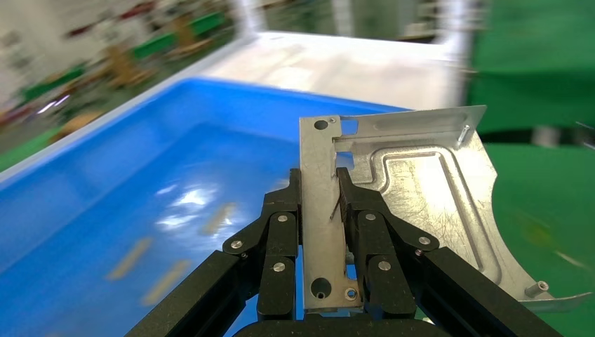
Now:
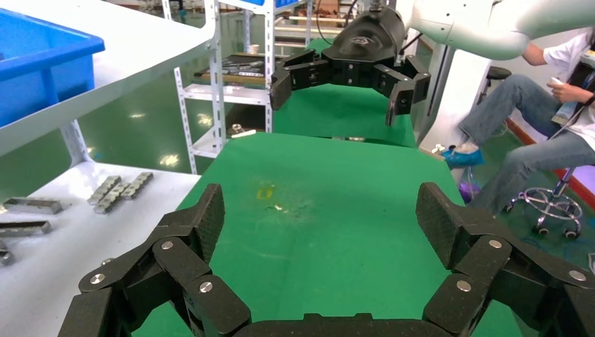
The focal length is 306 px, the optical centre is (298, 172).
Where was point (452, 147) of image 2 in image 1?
out of view
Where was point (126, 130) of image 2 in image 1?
hidden
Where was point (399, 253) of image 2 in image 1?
out of view
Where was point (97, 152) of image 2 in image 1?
hidden
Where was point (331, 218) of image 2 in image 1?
out of view
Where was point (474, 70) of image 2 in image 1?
out of view
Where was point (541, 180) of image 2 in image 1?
out of view
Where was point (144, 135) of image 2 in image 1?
hidden
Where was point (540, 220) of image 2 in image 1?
out of view
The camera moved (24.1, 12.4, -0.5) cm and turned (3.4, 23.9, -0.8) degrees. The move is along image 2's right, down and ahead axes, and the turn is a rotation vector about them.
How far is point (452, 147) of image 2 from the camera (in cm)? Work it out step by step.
Same point in image 1: out of view, so can't triangulate
Depth by eye ~ 185.0 cm
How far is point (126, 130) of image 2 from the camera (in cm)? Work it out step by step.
Same point in image 1: hidden, so can't triangulate
Depth by eye ~ 246.2 cm
